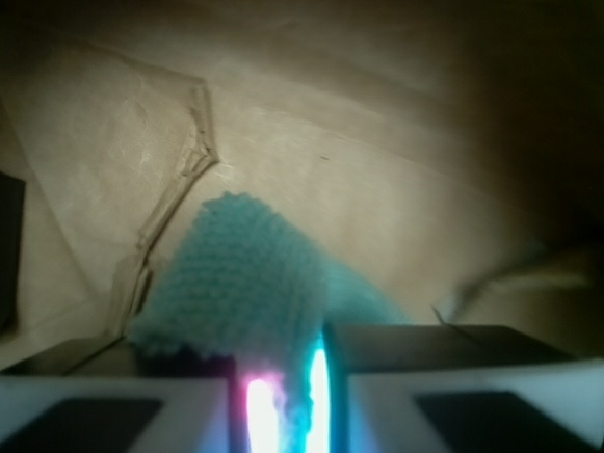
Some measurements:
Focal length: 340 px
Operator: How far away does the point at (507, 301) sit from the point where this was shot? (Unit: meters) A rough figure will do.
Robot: 0.12 m
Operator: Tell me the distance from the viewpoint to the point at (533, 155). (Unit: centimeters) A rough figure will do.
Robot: 12 cm
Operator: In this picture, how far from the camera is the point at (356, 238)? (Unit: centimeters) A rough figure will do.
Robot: 11 cm
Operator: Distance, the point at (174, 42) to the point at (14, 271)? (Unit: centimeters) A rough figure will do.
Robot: 8 cm
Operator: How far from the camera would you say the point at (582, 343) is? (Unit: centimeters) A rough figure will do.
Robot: 12 cm
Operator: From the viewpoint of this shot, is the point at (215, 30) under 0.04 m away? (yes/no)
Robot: no
